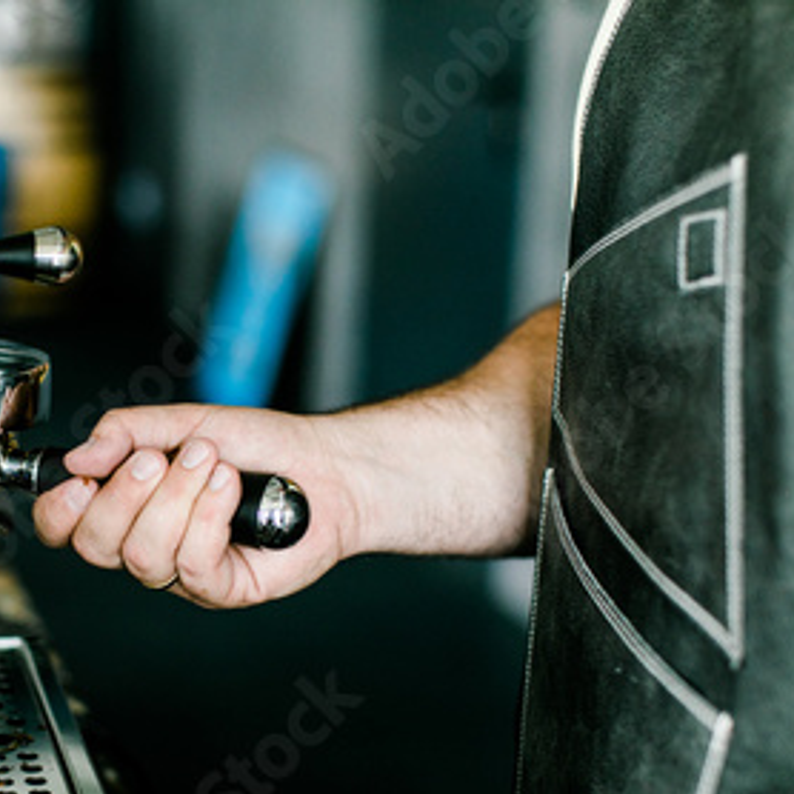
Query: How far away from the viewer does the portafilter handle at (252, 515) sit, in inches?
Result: Approximately 41.0 inches.
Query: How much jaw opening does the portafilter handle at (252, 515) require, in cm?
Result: Something like 3.0 centimetres.
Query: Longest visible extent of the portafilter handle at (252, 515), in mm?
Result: 141 millimetres or so.
